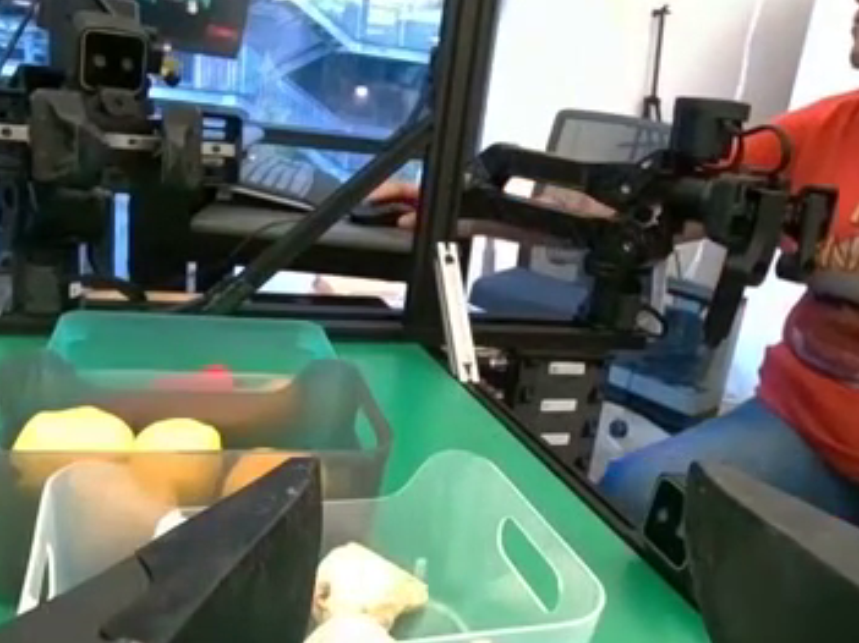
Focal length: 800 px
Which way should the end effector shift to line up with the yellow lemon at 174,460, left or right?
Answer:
left
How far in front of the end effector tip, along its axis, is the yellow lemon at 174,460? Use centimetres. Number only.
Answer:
21.1
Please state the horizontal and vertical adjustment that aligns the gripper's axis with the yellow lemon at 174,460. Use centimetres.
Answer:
left 12.4; down 10.4
